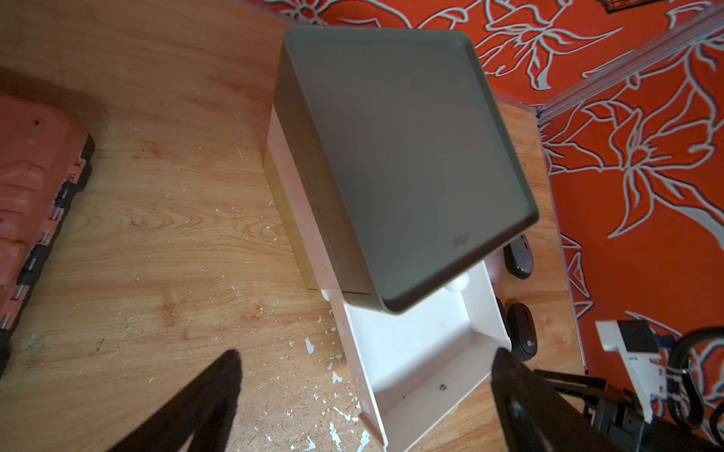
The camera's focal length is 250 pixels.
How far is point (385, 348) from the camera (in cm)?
32.0
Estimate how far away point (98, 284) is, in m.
0.263
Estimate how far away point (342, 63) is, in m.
0.191
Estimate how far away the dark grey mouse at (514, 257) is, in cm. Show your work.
Actual span: about 6.2 cm
Edges: (504, 260), (532, 254)
Span in the image = sqrt((532 - 504)^2 + (260 - 254)^2) = 29 px
Distance from the camera = focal length * actual span / span in the image = 250 * 6.2 / 29 = 53.4 cm
